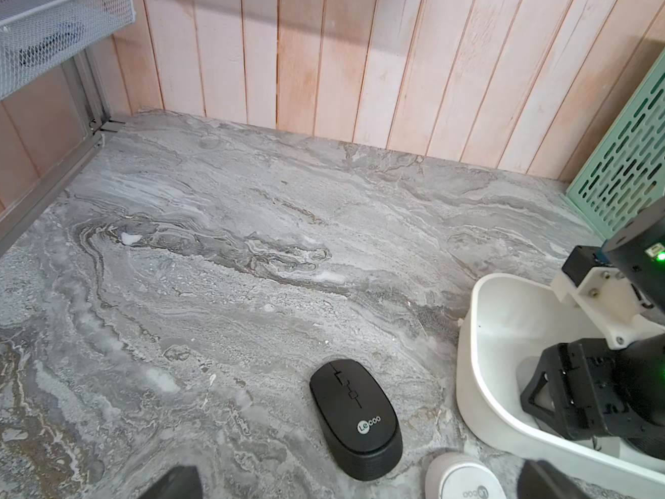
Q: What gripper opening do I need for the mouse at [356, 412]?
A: 5.8 centimetres.
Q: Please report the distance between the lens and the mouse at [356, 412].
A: 26.4 centimetres.
